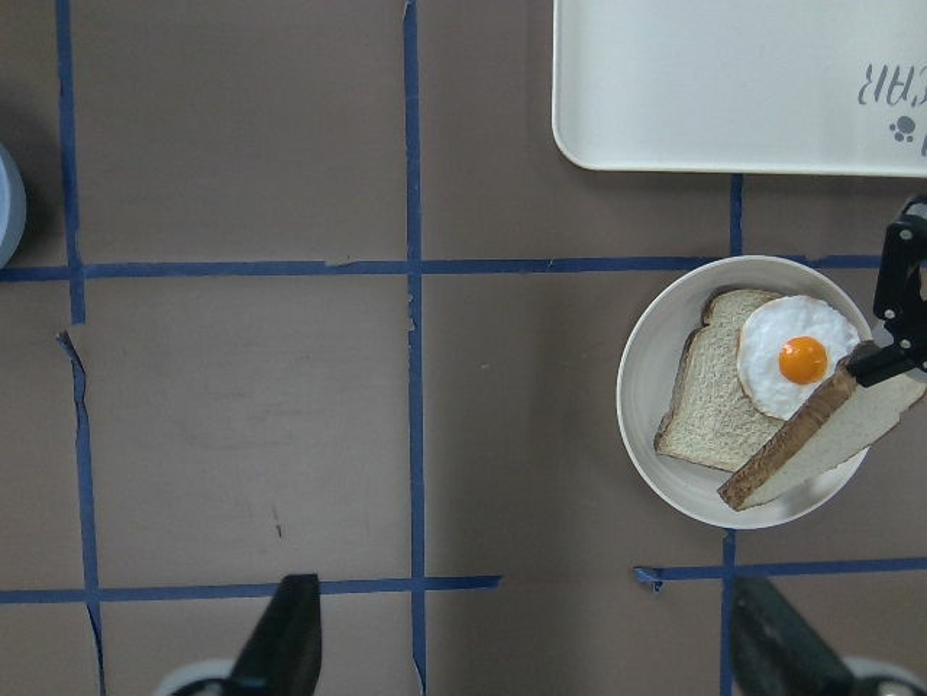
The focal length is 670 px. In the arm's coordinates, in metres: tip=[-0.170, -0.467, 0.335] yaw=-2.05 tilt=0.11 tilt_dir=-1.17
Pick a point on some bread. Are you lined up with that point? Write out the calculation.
Bread: pixel (845, 416)
Going straight down, the gripper lands at: (457, 415)
Offset right in the picture ≈ 0.223 m
Offset up in the picture ≈ 0.007 m
Picture right, in the arm's axes = (cos(yaw), sin(yaw)) = (cos(-2.05), sin(-2.05)) = (-0.461, -0.887)
Picture up, in the arm's axes = (-sin(yaw), cos(yaw)) = (0.887, -0.461)
Move = offset right × picture right + offset up × picture up = 0.223 × (-0.461, -0.887) + 0.007 × (0.887, -0.461) = (-0.097, -0.201) m
Goal = tip + move = (-0.170, -0.467) + (-0.097, -0.201) = (-0.267, -0.668) m
Length of the move = √((-0.097)² + (-0.201)²) = 0.223 m
Lined up (within 0.02 m)? 0.223 ≥ 0.02, so no
